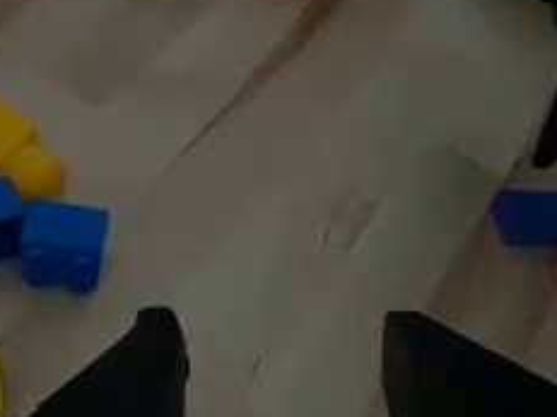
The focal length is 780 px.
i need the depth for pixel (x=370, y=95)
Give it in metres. 0.429 m.
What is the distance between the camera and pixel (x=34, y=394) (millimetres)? 291 mm from the camera.
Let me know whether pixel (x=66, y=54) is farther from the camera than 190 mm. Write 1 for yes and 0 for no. 1
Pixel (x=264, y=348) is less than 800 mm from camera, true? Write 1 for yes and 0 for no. 1
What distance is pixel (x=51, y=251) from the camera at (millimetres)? 295 mm.
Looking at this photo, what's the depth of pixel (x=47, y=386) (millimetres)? I'd estimate 294 mm.
